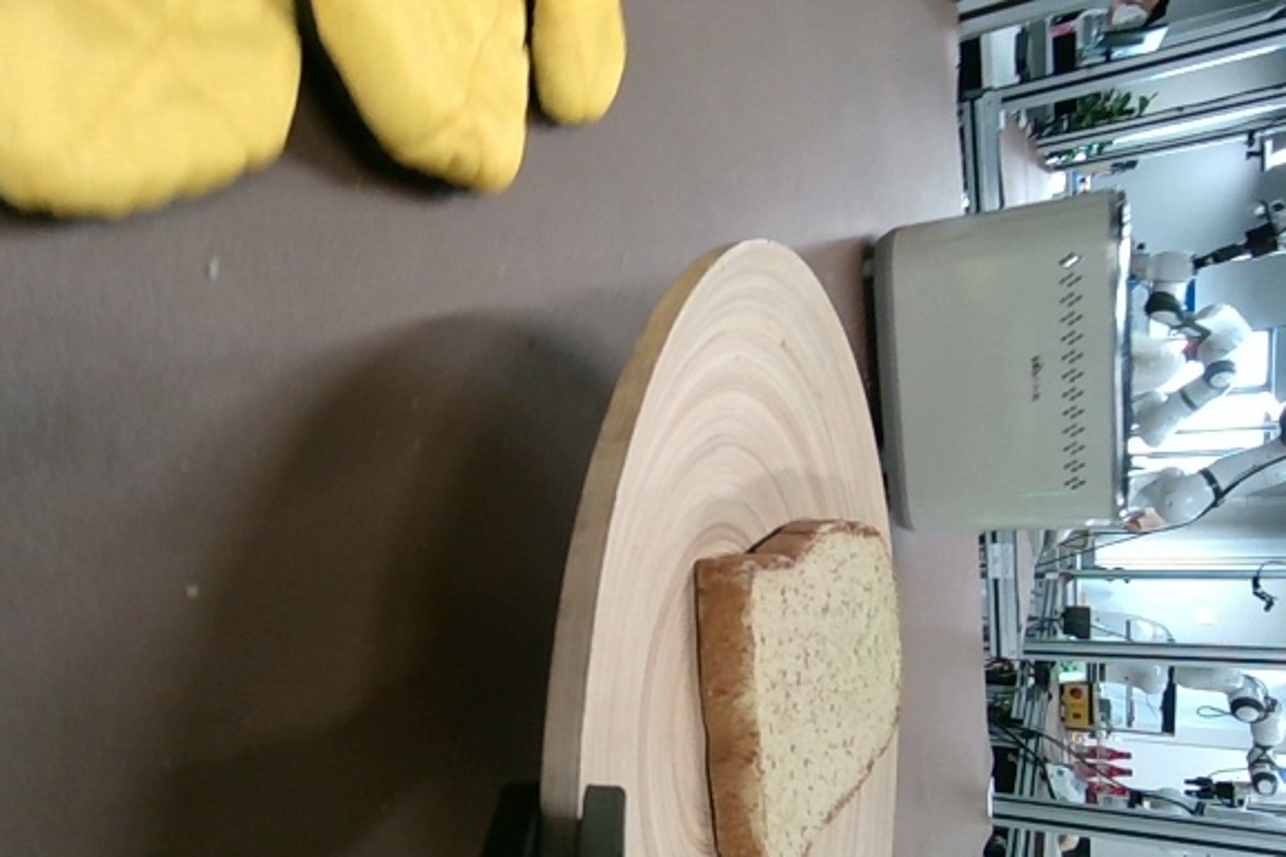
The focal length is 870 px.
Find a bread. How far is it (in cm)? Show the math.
Position in the image: (797, 613)
Edges: (791, 524), (811, 844)
Span in the image = √((811 − 791)² + (844 − 524)²) = 321 px
Actual span ≈ 11.0 cm
Depth = focal length × actual span / span in the image = 870 × 11.0 / 321 = 29.8 cm
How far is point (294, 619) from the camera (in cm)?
19.2
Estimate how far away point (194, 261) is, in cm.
17.0
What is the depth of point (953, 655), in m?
1.05
